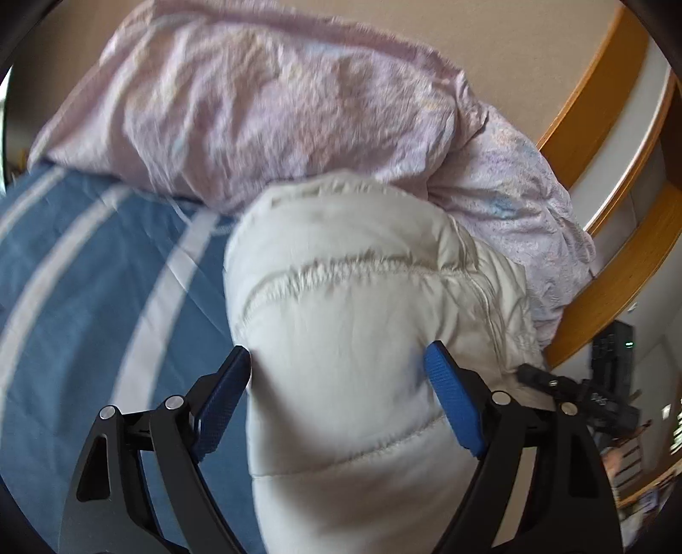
Looking through the camera, pixel (357,82) is about 0.25 m away.
The cream quilted puffer jacket located at (362,324) appears at a camera distance of 0.12 m.
Seen from the camera, pixel (171,196) lies at a depth of 0.26 m.
From the lens, the pink crumpled duvet located at (264,111) is about 0.23 m away.
Comparing pixel (403,447) and pixel (425,330), the smaller distance from the camera belongs to pixel (403,447).
The range from the camera to pixel (375,461) is 0.10 m.
Seen from the camera, pixel (244,371) lies at a depth of 0.10 m.
Looking through the camera, pixel (295,408) is about 0.11 m away.
